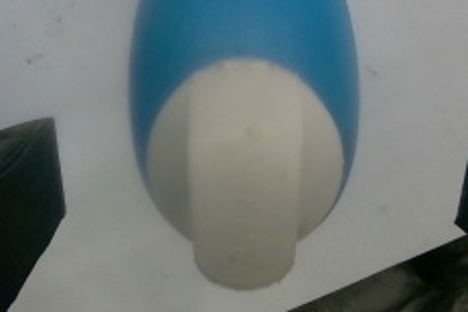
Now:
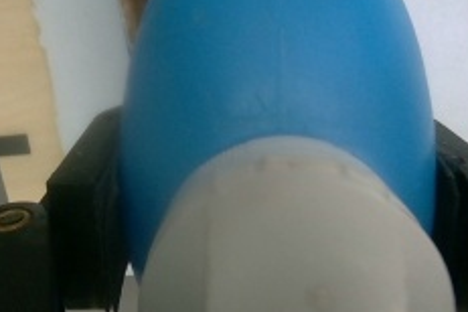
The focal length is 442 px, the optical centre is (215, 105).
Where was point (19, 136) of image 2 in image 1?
out of view
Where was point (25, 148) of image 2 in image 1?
out of view
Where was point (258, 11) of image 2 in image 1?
moved
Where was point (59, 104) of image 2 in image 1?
out of view
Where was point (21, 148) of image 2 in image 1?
out of view
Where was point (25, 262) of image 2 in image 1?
on the gripper
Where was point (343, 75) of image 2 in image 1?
moved
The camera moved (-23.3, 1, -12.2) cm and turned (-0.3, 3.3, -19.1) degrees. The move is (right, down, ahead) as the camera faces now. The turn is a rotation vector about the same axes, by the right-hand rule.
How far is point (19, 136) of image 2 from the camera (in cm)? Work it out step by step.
Match in image 1: out of view, so can't triangulate
Depth by eye ≈ 44.0 cm
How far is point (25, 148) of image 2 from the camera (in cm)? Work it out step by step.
Match in image 1: out of view, so can't triangulate
Depth by eye ≈ 44.2 cm
